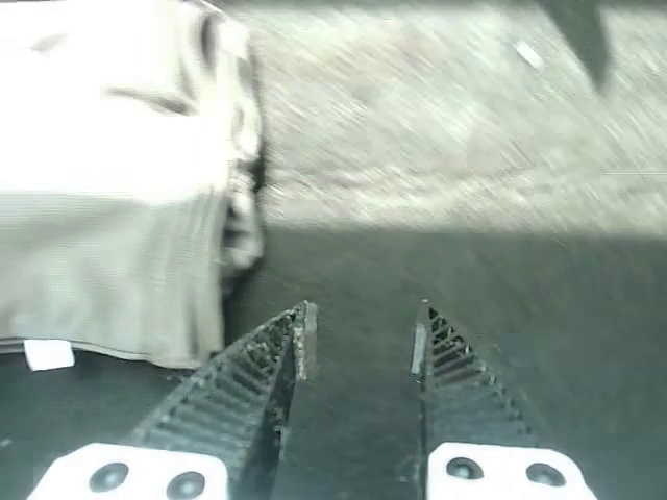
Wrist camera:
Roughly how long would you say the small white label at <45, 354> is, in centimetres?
2.2 centimetres
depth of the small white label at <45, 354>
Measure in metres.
0.218 metres
